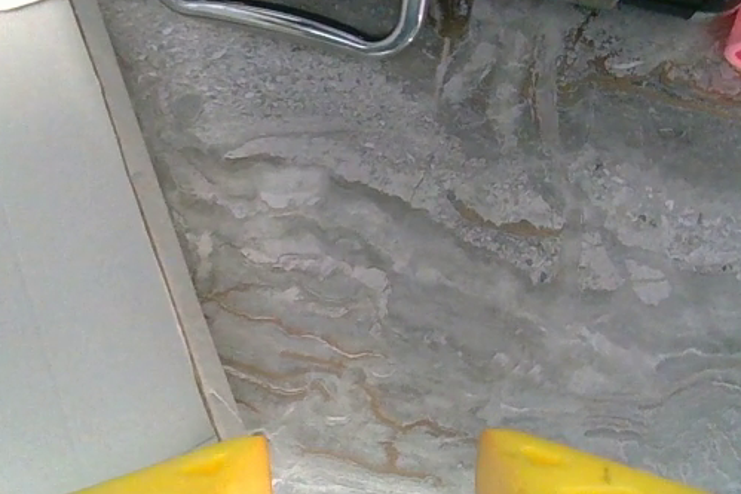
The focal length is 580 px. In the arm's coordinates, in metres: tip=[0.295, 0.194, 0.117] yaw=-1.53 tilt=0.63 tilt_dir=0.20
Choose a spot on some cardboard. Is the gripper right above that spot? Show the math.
Cardboard: pixel (58, 368)
Where the gripper would land: (410, 403)
Offset right in the picture: about -0.125 m
Offset up in the picture: about 0.013 m
Picture right, in the arm's axes = (cos(yaw), sin(yaw)) = (cos(-1.53), sin(-1.53)) = (0.041, -0.999)
Picture up, in the arm's axes = (-sin(yaw), cos(yaw)) = (0.999, 0.041)
Move = offset right * picture right + offset up * picture up = -0.125 * (0.041, -0.999) + 0.013 * (0.999, 0.041) = (0.008, 0.125) m
Target = tip + move = (0.295, 0.194) + (0.008, 0.125) = (0.303, 0.319) m
Distance to move = sqrt(0.008^2 + 0.125^2) = 0.125 m
Lined up (within 0.02 m)? 0.125 >= 0.02, so no
